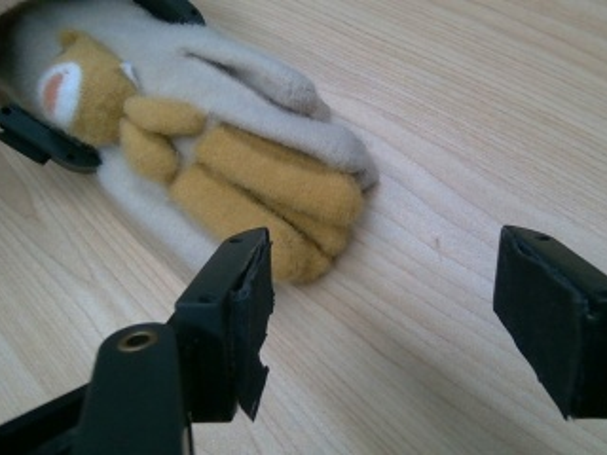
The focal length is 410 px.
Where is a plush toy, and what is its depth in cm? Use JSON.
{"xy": [226, 154], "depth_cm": 15.5}
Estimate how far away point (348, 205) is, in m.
0.15
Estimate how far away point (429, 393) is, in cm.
14.1
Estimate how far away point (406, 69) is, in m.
0.20
